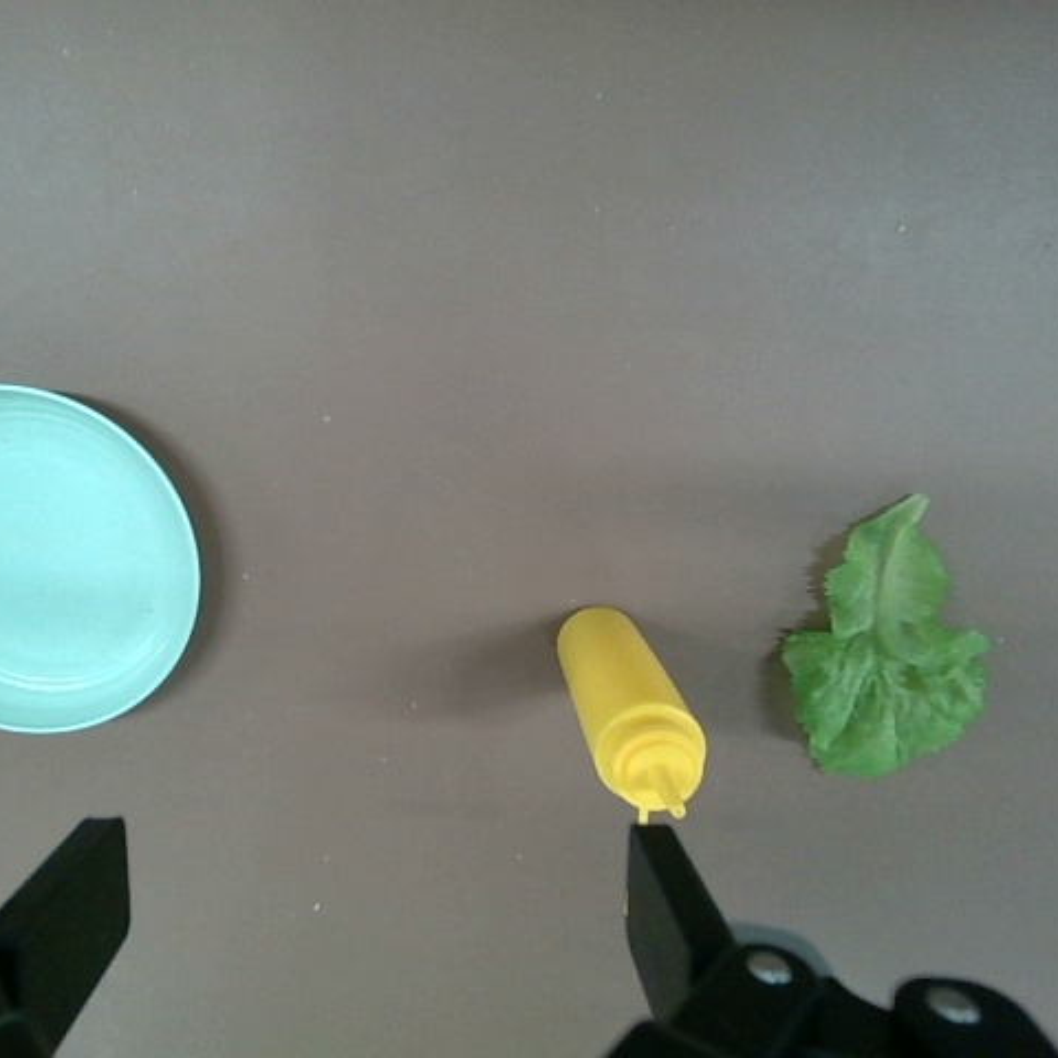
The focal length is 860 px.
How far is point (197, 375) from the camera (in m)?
0.459
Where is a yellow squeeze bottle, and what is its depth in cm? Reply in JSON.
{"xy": [627, 706], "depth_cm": 36.6}
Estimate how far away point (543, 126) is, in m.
0.426
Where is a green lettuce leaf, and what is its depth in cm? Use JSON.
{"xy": [882, 653], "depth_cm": 48.4}
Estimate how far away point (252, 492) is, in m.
0.476
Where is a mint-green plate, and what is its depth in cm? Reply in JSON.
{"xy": [18, 556], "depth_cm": 48.2}
